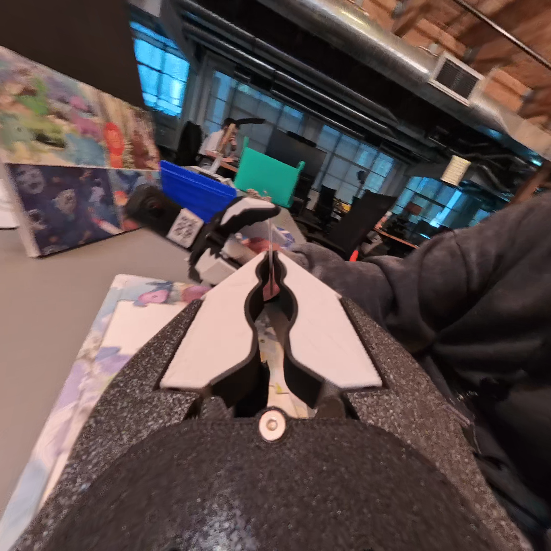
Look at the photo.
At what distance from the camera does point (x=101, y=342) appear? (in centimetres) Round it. 23 cm
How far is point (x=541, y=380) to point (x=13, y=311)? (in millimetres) 551 mm
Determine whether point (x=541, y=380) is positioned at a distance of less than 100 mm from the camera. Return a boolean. false
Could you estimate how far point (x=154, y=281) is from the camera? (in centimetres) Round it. 34 cm
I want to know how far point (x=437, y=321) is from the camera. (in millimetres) 364 mm
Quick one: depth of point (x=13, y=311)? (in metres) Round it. 0.22 m
